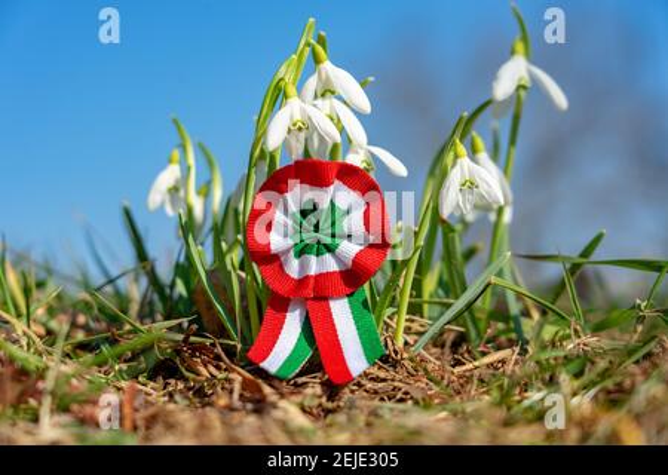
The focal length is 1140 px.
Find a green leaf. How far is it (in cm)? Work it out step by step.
Pixel: (610, 261)
Opposite edges: (515, 254), (667, 266)
Apparent size = √((667 - 515)² + (266 - 254)²) = 152 px
Actual size ≈ 5.4 cm
Depth = focal length · actual size / apparent size = 1140 · 5.4 / 152 = 40.5 cm
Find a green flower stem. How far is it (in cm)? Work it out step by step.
Pixel: (273, 158)
Opposite edges: (253, 336), (312, 18)
Apparent size = √((312 - 253)² + (336 - 18)²) = 323 px
Actual size ≈ 10.8 cm
Depth = focal length · actual size / apparent size = 1140 · 10.8 / 323 = 38.1 cm
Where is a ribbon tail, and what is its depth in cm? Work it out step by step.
Pixel: (345, 334)
Opposite edges: (336, 297), (354, 377)
Apparent size = √((354 - 336)² + (377 - 297)²) = 82 px
Actual size ≈ 2.6 cm
Depth = focal length · actual size / apparent size = 1140 · 2.6 / 82 = 36.1 cm
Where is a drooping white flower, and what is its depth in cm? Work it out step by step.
Pixel: (496, 175)
Opposite edges: (474, 132), (506, 221)
Apparent size = √((506 - 474)² + (221 - 132)²) = 95 px
Actual size ≈ 3.5 cm
Depth = focal length · actual size / apparent size = 1140 · 3.5 / 95 = 42.0 cm
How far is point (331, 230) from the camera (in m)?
0.38
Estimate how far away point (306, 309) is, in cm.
37.8
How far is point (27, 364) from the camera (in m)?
0.37
